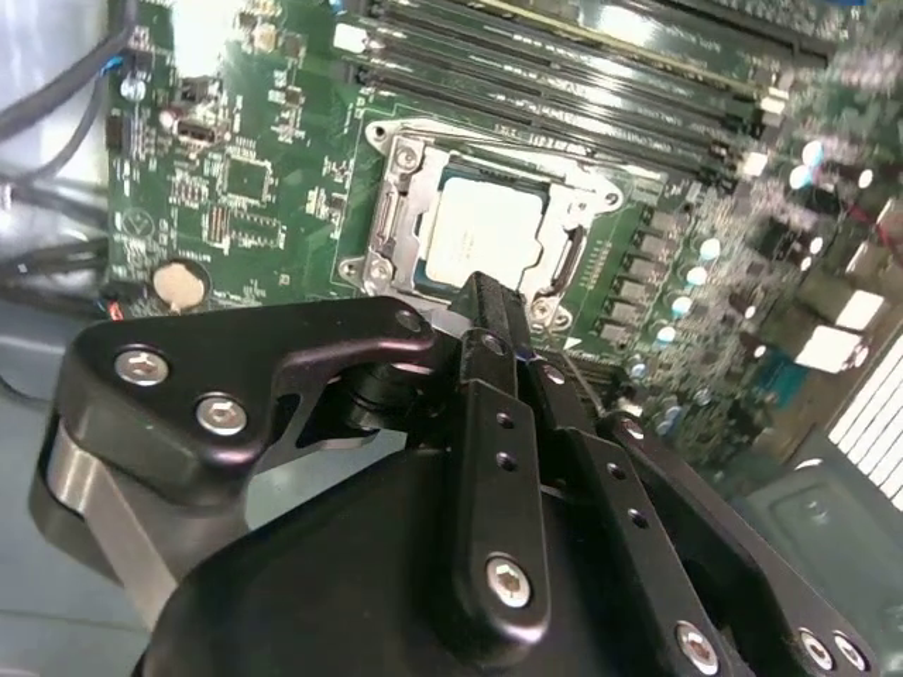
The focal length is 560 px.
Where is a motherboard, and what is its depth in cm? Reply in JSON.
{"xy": [656, 165], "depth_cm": 21.7}
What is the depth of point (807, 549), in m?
0.211
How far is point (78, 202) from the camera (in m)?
0.232
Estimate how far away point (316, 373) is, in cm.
9.3
